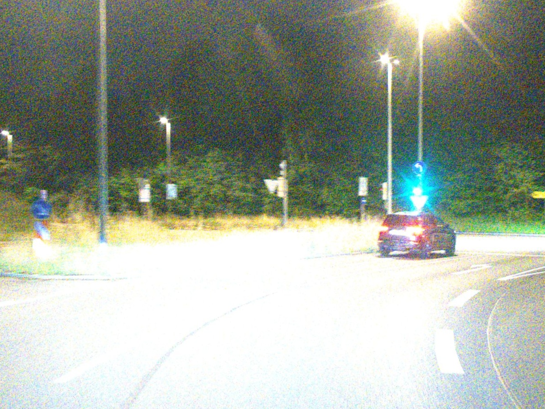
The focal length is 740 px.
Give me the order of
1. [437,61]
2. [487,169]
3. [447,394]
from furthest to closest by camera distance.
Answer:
[437,61]
[487,169]
[447,394]

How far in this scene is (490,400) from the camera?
6403mm

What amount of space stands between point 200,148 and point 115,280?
65.0 m

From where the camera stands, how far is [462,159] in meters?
61.7

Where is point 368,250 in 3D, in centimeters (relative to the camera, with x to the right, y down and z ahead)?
(359, 167, 2779)

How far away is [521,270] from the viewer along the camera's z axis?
71.4 ft

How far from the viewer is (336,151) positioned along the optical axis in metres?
69.0

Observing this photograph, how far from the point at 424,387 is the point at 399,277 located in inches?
463

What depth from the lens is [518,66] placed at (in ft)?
201

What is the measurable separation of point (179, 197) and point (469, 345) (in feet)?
231

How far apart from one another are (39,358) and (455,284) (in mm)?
12037

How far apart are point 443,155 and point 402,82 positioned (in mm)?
9624

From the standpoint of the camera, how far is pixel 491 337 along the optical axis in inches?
388

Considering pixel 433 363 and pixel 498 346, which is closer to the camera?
pixel 433 363

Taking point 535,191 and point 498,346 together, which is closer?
point 498,346

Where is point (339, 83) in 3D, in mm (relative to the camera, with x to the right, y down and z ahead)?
(7164, -12189, 78947)

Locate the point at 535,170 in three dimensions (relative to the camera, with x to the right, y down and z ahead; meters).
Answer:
(19.72, -2.40, 55.85)

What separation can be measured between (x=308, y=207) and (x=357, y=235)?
138 feet

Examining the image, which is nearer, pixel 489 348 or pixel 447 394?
pixel 447 394

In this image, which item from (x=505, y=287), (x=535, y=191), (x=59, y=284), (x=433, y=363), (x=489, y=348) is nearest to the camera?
(x=433, y=363)

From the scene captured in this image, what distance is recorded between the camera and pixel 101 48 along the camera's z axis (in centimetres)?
1664

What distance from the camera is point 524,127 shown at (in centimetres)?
5924

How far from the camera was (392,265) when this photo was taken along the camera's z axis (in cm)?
2244
